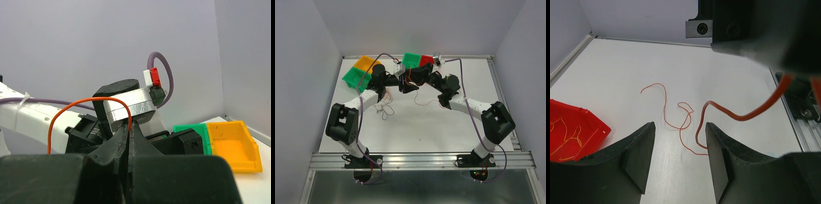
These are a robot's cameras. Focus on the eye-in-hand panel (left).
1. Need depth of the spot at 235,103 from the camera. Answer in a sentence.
Looking through the camera, the spot at 235,103 is about 71.4 cm away.
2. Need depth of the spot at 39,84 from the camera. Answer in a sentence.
Looking through the camera, the spot at 39,84 is about 60.3 cm away.
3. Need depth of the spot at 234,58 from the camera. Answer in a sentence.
Looking through the camera, the spot at 234,58 is about 63.9 cm away.
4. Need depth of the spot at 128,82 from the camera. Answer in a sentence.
Looking through the camera, the spot at 128,82 is about 23.6 cm away.
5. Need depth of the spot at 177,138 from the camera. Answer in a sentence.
Looking through the camera, the spot at 177,138 is about 17.5 cm away.
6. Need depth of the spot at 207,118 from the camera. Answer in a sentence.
Looking through the camera, the spot at 207,118 is about 79.5 cm away.
